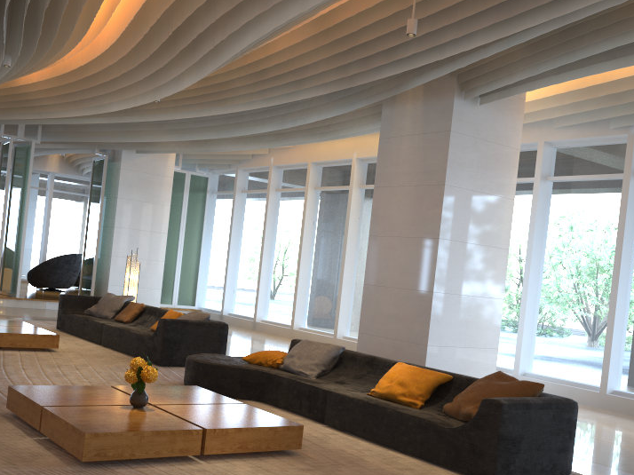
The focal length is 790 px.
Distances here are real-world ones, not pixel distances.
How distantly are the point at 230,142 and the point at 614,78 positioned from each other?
749cm

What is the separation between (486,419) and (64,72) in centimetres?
907

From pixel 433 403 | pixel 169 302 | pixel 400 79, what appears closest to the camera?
pixel 433 403

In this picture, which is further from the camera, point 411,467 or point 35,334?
point 35,334

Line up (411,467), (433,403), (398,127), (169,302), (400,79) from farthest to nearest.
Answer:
(169,302) > (398,127) > (400,79) > (433,403) > (411,467)

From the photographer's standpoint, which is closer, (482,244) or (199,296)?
(482,244)

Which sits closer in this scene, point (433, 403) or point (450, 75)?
point (433, 403)

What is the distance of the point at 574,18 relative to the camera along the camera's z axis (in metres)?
6.32

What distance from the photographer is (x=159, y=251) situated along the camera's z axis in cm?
1745

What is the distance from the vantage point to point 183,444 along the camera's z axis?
4.95m

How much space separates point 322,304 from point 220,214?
462cm

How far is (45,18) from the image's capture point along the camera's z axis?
1050cm

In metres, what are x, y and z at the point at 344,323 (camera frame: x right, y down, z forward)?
(0.51, 1.58, 14.38)

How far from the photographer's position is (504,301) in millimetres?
11606

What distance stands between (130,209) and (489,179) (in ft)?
31.5

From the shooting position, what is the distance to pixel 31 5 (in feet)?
34.7

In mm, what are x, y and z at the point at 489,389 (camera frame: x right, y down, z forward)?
(1322, 1163, 5988)

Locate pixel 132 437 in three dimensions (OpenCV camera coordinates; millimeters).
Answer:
(-1127, 1221, 4740)

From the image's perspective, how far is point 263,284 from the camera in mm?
16572

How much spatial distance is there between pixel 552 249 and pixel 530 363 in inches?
64.8

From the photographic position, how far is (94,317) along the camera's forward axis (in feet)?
38.8

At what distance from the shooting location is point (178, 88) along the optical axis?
10437 mm

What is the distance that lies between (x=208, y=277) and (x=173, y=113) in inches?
272
